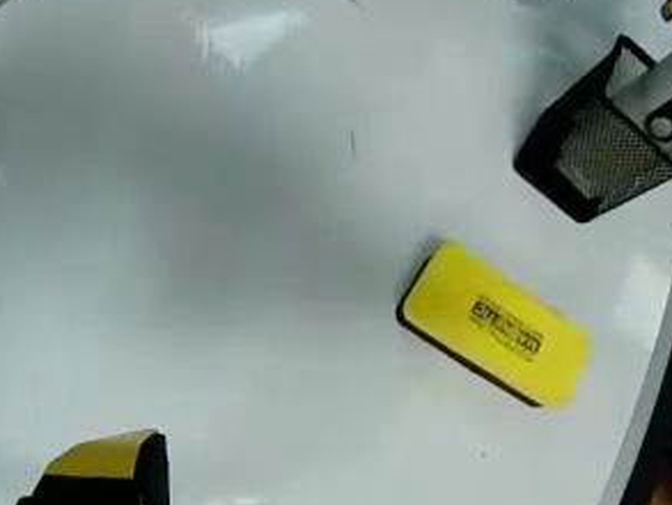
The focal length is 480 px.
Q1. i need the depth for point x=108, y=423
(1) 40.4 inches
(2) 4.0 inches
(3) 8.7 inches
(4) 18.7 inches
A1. (3) 8.7 inches

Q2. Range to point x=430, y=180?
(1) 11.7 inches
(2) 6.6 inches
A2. (1) 11.7 inches

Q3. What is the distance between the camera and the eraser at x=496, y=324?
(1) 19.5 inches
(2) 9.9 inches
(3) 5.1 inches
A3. (2) 9.9 inches

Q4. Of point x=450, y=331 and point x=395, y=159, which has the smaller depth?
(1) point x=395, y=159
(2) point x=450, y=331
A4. (2) point x=450, y=331

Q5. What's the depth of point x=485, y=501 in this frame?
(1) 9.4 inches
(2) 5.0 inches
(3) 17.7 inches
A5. (1) 9.4 inches

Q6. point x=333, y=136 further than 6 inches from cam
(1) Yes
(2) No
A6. (1) Yes

